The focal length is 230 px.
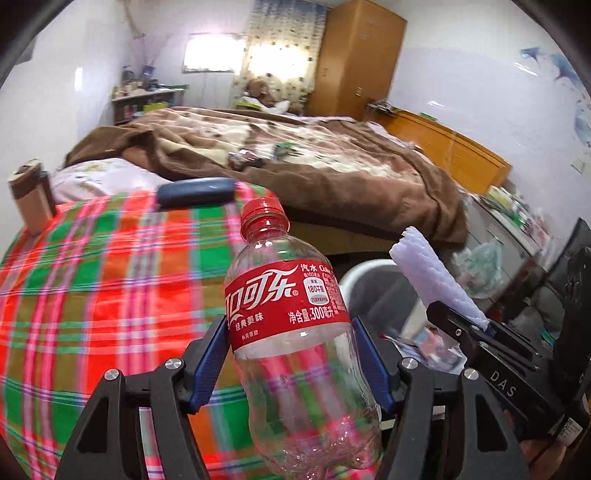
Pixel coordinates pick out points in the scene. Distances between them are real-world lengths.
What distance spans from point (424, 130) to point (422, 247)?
5.575 feet

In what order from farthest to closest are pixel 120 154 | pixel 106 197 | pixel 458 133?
1. pixel 458 133
2. pixel 120 154
3. pixel 106 197

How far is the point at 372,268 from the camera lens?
1.038 feet

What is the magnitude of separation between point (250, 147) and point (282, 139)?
11.15 inches

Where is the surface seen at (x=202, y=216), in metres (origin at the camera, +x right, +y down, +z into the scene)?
(-0.140, -0.067, 0.329)

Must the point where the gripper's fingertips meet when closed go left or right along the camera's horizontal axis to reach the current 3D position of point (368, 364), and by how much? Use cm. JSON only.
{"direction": "right", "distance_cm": 3.3}

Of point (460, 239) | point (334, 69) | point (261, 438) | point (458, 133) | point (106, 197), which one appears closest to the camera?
point (261, 438)

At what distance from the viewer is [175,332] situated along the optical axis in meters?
0.189

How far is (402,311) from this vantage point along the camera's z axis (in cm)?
35.9

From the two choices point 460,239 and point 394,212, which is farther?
point 460,239

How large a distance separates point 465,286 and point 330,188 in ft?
2.357

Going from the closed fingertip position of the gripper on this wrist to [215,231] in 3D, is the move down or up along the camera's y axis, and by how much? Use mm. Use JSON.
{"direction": "up", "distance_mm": 75}

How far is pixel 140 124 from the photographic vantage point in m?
0.666

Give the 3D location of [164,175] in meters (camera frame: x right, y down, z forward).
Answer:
(-0.354, -0.234, 0.528)

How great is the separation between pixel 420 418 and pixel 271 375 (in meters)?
0.061

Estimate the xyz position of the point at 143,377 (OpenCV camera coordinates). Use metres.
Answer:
(-0.058, 0.046, 0.066)

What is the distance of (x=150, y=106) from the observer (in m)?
1.499

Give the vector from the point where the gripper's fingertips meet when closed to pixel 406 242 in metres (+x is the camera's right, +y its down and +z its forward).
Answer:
(0.094, -0.049, 0.040)

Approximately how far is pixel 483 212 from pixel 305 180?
0.778m

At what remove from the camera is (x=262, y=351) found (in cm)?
9.1

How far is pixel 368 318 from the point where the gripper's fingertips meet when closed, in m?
0.294

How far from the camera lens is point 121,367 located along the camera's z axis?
147 mm

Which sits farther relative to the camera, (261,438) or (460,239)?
(460,239)

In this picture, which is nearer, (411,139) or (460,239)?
(460,239)

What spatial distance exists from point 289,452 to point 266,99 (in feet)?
8.662

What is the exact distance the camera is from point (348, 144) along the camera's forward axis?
119.2cm

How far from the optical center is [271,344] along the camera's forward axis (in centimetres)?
9.0
